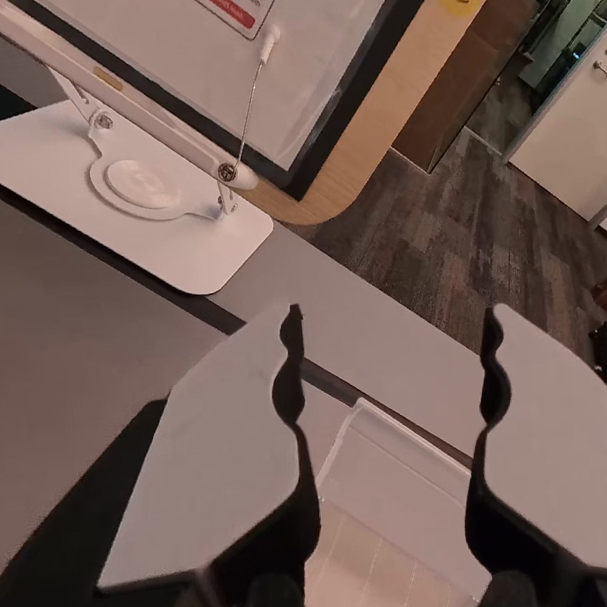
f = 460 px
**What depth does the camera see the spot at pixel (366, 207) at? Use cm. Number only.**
213

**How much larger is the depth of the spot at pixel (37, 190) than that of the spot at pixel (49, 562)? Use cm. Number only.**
36

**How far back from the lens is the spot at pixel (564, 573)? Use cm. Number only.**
5

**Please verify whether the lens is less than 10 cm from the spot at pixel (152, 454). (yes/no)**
yes

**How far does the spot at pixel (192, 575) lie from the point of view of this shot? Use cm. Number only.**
6

